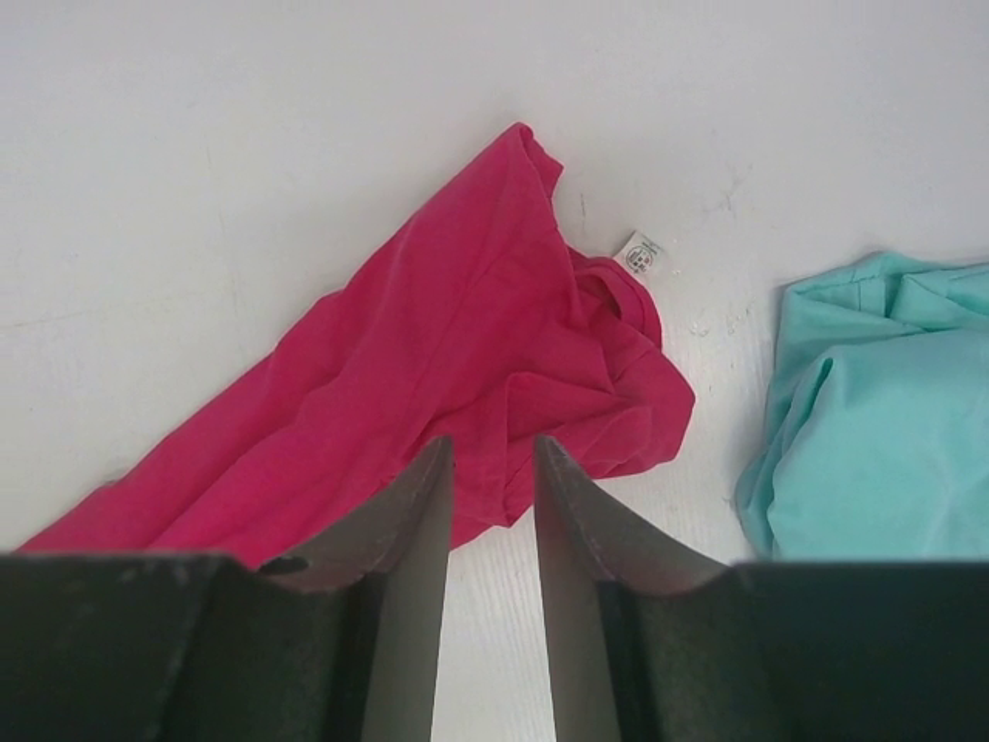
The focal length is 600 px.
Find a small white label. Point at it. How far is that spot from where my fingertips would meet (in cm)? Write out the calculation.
Where the fingertips would meet: at (490, 450), depth ≈ 14.9 cm
Small white label: at (640, 254), depth ≈ 36.2 cm
Forward = object depth - fingertip depth = 36.2 - 14.9 = 21.3 cm
Right of the fingertips ≈ 8.8 cm
Down from the fingertips ≈ -9.3 cm
Total distance = sqrt(forward^2 + right^2 + down^2) = sqrt(21.3^2 + 8.8^2 + (-9.3)^2) = 24.9 cm
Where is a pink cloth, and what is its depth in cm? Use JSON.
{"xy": [479, 333], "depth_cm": 35.3}
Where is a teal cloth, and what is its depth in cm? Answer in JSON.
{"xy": [870, 470], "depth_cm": 32.2}
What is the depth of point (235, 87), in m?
0.374
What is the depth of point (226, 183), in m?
0.379
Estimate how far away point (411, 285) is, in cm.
35.3
